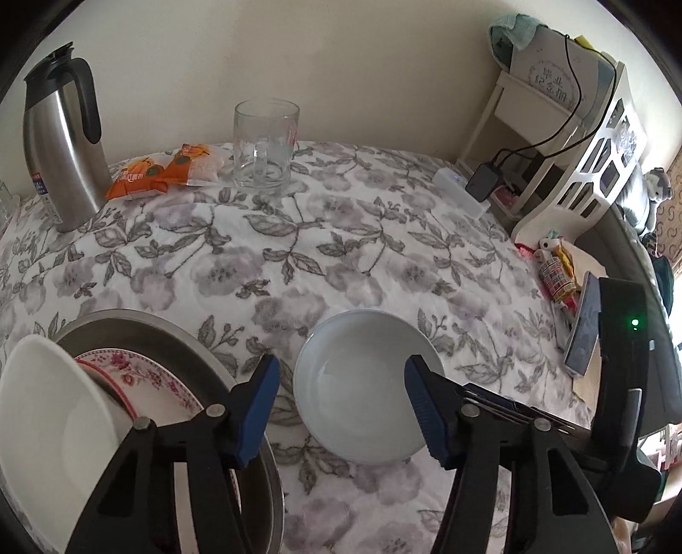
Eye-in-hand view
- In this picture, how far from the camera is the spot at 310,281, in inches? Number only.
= 10
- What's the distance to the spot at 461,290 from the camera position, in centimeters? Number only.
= 30
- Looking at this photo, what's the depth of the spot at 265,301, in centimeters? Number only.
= 24
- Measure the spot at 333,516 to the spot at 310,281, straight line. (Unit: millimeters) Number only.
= 223
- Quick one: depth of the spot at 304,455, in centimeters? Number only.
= 18
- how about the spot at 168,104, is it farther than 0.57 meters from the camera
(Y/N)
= N
